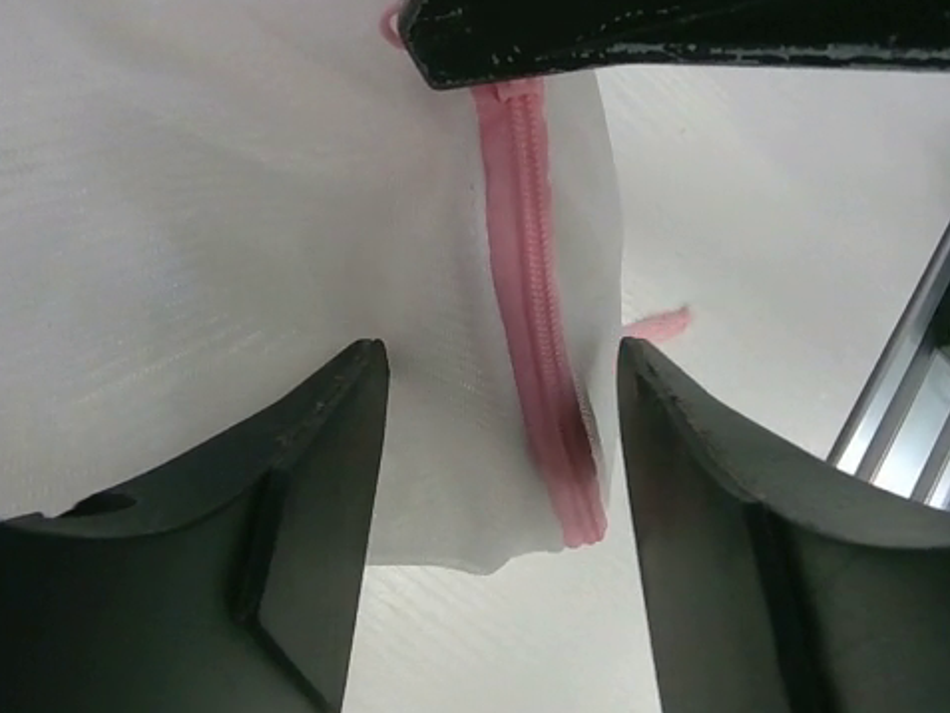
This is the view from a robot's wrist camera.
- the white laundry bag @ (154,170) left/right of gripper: left
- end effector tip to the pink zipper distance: 0.05 m
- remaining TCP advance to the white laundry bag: 0.10 m
